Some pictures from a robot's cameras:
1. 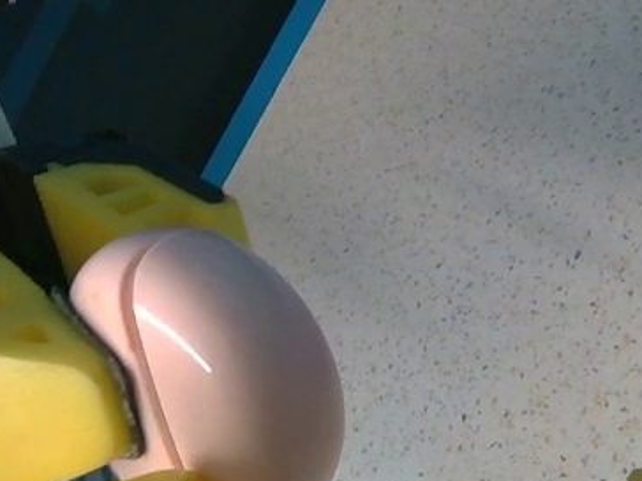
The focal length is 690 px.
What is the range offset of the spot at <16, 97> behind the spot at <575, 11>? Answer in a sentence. The gap is 22.9 centimetres.
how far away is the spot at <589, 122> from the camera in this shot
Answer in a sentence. Its depth is about 37.1 centimetres.
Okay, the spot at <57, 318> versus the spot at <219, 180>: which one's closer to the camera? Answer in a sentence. I'd say the spot at <57, 318>.
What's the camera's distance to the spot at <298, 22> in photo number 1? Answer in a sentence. I'd say 70.0 centimetres.
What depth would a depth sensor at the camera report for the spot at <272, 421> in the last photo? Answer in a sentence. It's about 9.1 centimetres away.
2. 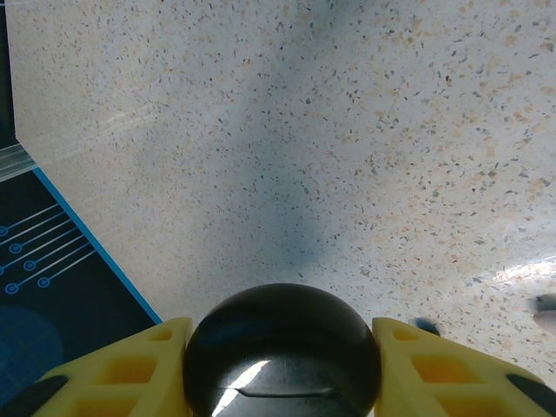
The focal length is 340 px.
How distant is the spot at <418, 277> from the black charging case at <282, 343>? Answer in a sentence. It comes to 17.3 centimetres.
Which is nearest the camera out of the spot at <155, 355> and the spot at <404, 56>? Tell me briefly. The spot at <155, 355>, by the look of it.
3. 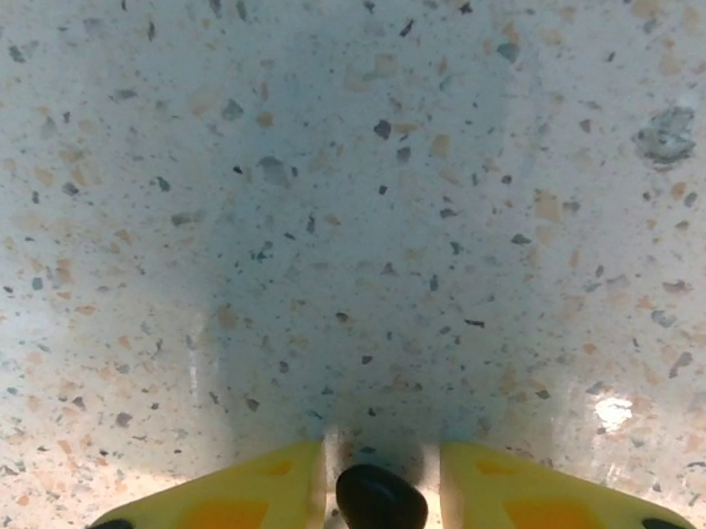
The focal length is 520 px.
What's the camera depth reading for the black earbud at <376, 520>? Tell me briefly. Close to 8.3 centimetres.
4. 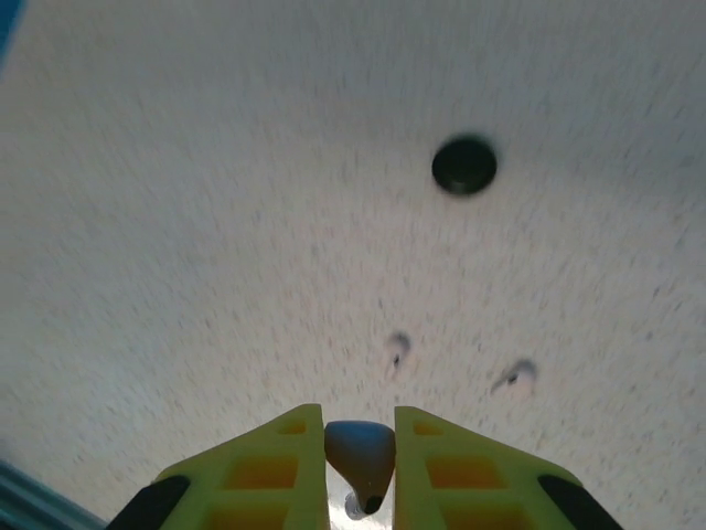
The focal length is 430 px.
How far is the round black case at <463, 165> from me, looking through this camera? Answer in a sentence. I'd estimate 32.6 centimetres.
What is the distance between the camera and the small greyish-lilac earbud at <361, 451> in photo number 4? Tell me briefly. Close to 8.8 centimetres.
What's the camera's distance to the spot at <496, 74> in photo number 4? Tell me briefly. Looks like 35.1 centimetres.
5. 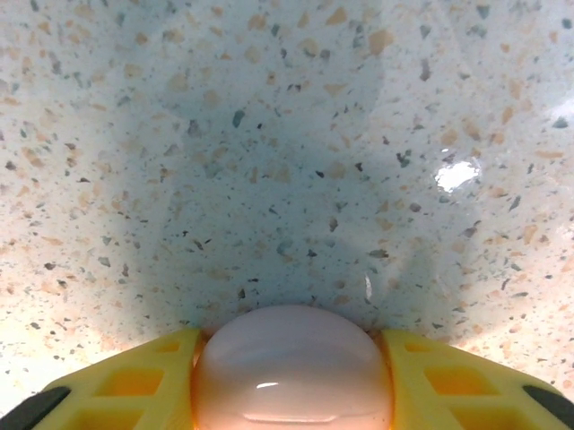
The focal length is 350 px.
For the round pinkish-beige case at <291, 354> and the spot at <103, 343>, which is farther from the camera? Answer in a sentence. The spot at <103, 343> is the more distant one.
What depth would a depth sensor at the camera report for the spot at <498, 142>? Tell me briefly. 7.0 centimetres.
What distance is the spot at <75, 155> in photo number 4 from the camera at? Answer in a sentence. The camera is 45.2 centimetres from the spot at <75, 155> in photo number 4.
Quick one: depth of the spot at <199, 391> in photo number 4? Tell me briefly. Approximately 37.1 centimetres.
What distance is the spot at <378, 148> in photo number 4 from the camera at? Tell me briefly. Estimated at 36.6 centimetres.
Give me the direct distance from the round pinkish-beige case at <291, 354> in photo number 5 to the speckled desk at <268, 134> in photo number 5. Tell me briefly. Straight line: 4.6 centimetres.
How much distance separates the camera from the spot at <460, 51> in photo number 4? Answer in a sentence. That's 36.2 centimetres.
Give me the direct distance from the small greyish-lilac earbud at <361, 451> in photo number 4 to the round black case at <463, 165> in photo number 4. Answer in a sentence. I'd say 27.7 centimetres.
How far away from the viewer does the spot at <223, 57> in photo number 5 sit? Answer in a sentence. The spot at <223, 57> in photo number 5 sits about 6.4 centimetres away.
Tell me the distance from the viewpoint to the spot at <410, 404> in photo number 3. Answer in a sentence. The depth is 8.8 centimetres.
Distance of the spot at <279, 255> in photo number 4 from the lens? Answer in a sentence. It's 37.3 centimetres away.
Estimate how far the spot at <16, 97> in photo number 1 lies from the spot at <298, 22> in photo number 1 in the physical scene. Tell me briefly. Roughly 26.9 centimetres.
